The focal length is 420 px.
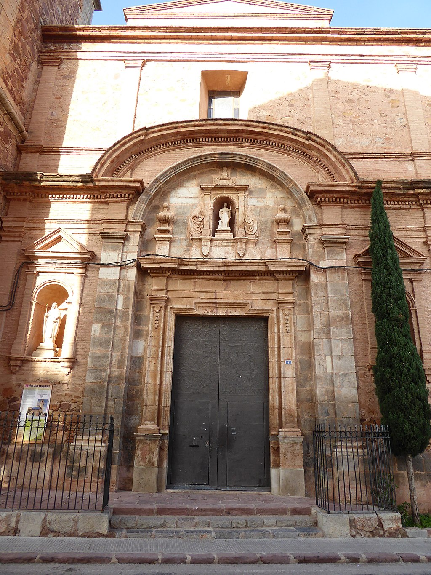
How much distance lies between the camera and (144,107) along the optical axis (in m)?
10.4

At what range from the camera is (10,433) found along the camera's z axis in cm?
670

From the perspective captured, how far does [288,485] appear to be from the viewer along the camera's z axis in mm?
7500

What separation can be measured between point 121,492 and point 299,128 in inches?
346

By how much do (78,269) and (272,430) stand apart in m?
5.07

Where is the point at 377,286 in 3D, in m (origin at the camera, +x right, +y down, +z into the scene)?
(3.04, -0.02, 7.85)

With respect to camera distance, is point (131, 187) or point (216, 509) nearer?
point (216, 509)

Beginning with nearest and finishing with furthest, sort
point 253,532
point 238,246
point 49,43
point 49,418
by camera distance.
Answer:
1. point 253,532
2. point 49,418
3. point 238,246
4. point 49,43

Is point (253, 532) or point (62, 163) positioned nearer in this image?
point (253, 532)

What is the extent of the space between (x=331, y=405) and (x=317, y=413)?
0.31m

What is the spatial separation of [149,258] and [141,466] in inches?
158

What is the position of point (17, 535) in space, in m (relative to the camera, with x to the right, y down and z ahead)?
(-2.69, 3.35, 5.66)

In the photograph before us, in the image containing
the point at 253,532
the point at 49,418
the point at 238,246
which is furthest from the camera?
the point at 238,246

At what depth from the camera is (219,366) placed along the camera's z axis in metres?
8.52

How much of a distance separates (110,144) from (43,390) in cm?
579

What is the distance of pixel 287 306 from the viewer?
28.4 feet

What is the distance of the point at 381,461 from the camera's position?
645cm

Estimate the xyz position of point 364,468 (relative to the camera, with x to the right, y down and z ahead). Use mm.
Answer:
(2491, 3024, 7000)

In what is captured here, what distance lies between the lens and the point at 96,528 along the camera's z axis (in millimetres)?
5738

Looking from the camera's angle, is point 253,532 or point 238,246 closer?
point 253,532

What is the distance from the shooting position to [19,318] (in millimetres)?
8438

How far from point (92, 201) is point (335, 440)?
688 centimetres

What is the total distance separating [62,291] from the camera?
8.92 m
